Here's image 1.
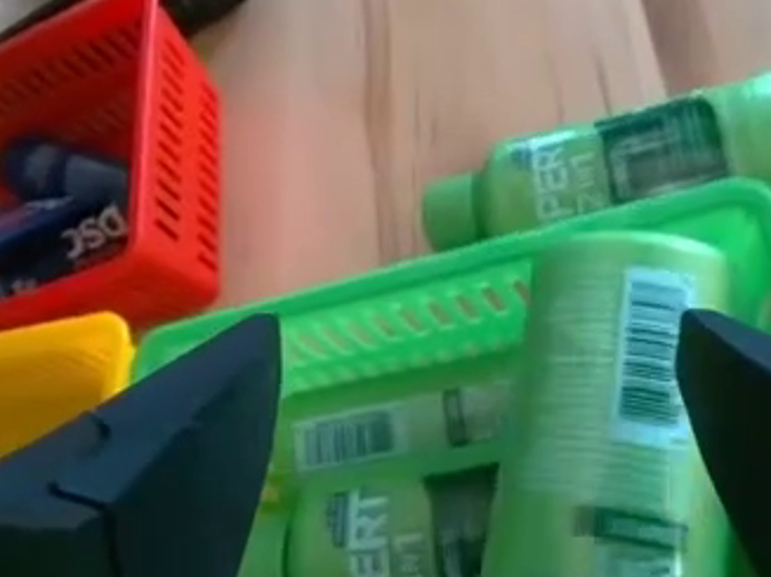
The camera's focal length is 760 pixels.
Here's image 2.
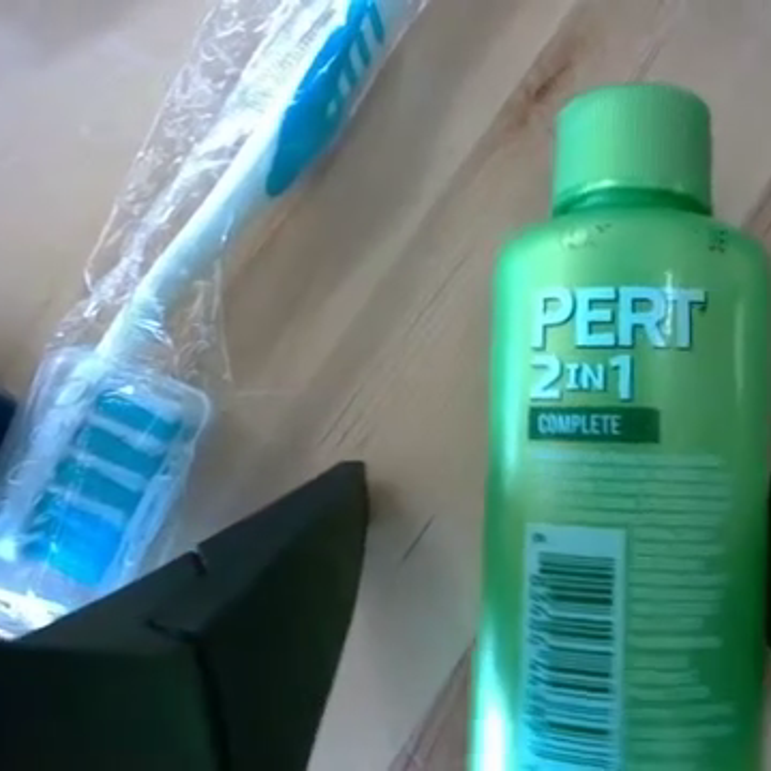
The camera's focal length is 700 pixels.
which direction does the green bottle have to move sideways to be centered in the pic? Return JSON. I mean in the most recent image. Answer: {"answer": "left"}
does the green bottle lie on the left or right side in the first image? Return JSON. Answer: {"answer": "right"}
